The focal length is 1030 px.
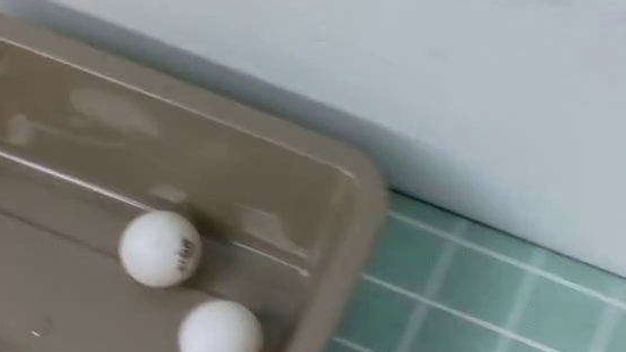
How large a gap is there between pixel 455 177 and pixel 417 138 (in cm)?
3.3

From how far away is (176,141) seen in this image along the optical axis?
0.53m

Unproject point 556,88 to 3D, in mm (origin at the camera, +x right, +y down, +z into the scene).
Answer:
(104, -38, 436)

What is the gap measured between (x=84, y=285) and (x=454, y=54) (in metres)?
0.23

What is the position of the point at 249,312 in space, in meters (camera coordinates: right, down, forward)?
(-0.031, 0.067, 0.506)

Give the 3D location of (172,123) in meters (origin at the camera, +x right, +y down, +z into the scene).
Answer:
(-0.068, -0.026, 0.515)

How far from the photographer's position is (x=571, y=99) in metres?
0.44

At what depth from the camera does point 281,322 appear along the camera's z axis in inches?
21.02

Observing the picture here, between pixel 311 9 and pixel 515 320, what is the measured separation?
0.662ft

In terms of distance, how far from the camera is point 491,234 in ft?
1.86

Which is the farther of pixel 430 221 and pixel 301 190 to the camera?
pixel 430 221

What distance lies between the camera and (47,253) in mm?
558

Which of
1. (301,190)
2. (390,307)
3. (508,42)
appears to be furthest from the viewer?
(390,307)

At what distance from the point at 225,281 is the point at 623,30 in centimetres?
25.6

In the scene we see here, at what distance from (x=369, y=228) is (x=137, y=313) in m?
0.14

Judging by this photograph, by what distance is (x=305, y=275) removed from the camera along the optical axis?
54.9 centimetres

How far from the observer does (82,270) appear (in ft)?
1.81

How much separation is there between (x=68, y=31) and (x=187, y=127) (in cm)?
11.2

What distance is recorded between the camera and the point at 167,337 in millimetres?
532

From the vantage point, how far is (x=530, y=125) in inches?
18.68

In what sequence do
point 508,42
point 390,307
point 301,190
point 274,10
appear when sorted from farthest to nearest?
point 390,307, point 301,190, point 274,10, point 508,42

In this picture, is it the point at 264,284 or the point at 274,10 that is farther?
the point at 264,284

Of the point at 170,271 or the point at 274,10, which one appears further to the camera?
the point at 170,271
